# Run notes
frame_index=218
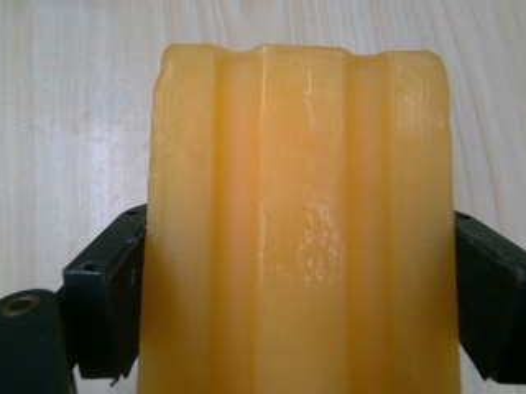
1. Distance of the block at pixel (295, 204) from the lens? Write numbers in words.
Three inches
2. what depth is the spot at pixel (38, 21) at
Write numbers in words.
Nine inches
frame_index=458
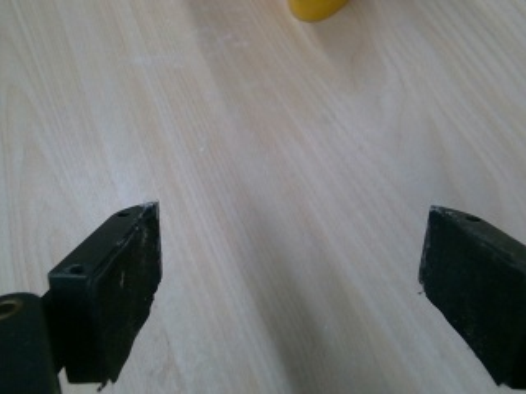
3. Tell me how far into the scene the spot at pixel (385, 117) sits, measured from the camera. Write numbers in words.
Seven inches
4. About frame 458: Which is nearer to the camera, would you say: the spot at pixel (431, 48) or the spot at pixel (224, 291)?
The spot at pixel (224, 291)
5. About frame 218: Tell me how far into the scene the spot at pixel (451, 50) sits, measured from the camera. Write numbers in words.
Nine inches
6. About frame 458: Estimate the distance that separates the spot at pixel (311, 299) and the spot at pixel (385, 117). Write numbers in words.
Four inches
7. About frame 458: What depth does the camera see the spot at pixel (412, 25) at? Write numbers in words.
Eight inches
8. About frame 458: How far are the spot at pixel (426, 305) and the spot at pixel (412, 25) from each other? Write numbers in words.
Six inches
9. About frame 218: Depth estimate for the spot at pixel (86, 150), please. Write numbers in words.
Eight inches
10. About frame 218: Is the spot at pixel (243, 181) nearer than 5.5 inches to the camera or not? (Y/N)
Y
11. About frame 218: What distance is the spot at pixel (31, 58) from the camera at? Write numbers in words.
Nine inches
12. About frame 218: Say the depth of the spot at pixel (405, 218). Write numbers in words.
Three inches
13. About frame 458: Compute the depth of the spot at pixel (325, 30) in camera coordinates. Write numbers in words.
Eight inches
